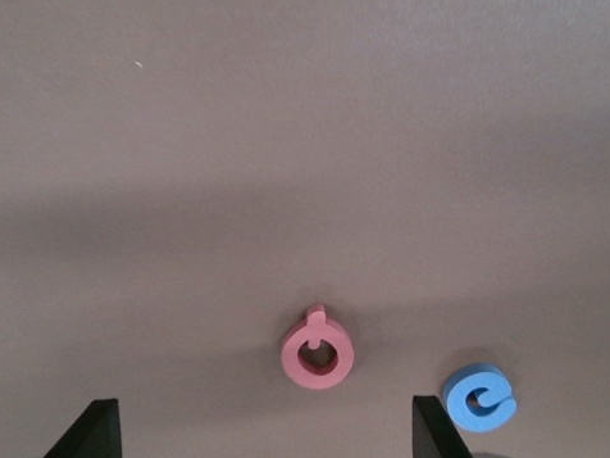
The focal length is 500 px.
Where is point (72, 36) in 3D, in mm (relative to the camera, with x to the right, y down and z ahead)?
(-96, -79, 201)

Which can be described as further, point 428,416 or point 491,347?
point 491,347

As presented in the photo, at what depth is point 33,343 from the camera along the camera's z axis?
0.233 m

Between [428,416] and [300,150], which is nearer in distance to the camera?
[428,416]

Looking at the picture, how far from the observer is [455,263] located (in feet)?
0.728

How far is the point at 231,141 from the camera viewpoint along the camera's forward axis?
21.0cm

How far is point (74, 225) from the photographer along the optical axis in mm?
219

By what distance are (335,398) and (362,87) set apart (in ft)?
0.473

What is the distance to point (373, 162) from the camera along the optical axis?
211 mm

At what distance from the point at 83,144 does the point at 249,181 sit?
0.073 meters

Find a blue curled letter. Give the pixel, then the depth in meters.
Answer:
(478, 398), 0.231 meters

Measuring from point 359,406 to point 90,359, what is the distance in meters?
0.131

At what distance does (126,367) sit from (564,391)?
0.210 m

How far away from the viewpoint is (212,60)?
0.202 metres

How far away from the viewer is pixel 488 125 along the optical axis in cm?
20.7

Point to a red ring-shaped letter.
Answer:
(317,354)

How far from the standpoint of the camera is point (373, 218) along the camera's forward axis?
0.217 m

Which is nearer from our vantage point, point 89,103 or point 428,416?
point 428,416

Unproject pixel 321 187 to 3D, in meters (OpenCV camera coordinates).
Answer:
(0.007, -0.018, 0.214)
